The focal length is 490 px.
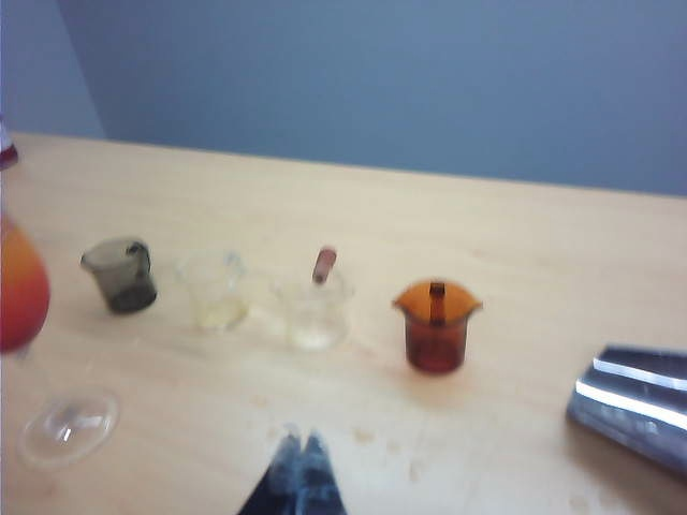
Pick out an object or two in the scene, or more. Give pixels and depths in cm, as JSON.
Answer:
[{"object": "smoky grey cup", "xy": [122, 277], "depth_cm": 47.8}]

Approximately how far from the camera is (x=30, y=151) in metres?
0.947

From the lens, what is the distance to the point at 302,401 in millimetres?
394

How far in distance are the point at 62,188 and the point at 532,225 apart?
0.714 meters

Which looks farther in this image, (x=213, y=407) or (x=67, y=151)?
(x=67, y=151)

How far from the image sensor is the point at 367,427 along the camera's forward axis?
1.212 ft

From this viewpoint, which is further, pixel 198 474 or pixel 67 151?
pixel 67 151

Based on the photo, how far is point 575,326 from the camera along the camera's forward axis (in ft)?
1.448

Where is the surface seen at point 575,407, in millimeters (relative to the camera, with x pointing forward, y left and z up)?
(361, -166, -111)

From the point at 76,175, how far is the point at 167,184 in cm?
18.6

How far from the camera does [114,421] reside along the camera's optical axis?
39.1cm

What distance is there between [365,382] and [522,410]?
0.123 meters

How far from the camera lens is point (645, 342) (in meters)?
0.419

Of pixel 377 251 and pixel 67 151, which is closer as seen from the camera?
pixel 377 251

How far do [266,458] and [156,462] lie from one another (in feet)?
0.268

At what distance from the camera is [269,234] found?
61.8 centimetres

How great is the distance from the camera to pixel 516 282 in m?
0.500

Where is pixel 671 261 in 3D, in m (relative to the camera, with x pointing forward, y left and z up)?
(0.509, -0.334, -0.006)
